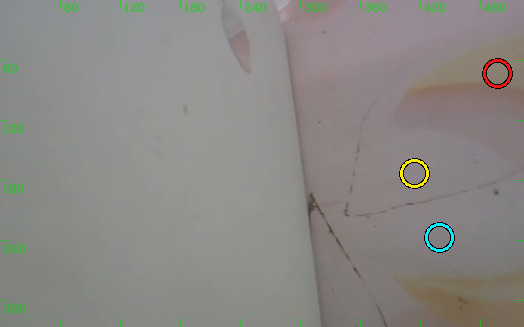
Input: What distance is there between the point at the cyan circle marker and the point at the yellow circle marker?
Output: about 3.5cm
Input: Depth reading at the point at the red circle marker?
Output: about 21.8cm
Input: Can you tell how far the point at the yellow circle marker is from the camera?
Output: about 20.7cm
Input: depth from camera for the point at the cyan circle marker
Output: about 18.6cm
